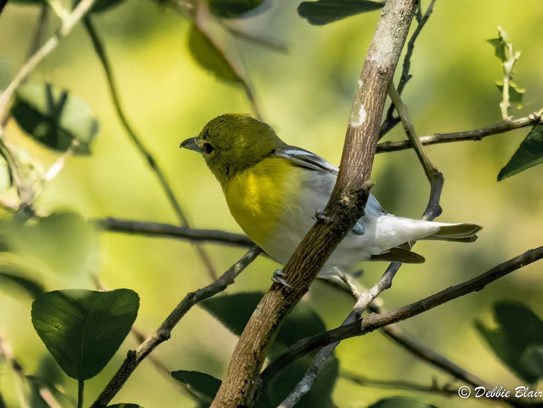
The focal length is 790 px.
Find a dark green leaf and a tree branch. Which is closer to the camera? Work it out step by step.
Dark green leaf: pixel (247, 305), depth: about 30.4 cm
Tree branch: pixel (137, 139), depth: about 40.8 cm
Comparison: 30.4 < 40.8
Answer: dark green leaf
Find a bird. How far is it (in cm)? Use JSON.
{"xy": [301, 193], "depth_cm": 35.5}
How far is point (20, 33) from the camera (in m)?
0.46
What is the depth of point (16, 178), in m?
0.34
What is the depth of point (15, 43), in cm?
46.0
